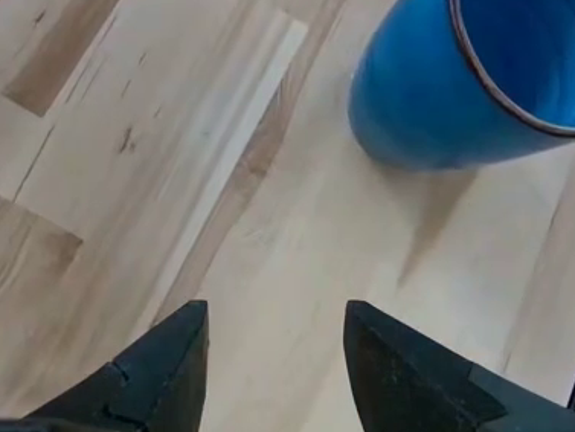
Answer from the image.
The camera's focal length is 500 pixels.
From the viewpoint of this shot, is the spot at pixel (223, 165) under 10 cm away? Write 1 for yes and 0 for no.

0

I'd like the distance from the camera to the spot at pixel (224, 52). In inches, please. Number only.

9.8

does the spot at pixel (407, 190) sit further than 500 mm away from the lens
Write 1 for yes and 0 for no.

0

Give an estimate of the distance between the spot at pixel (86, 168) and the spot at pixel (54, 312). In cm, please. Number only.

6.6

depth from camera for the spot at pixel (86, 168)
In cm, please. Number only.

21.9

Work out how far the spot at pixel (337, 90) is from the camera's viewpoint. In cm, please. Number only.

26.6

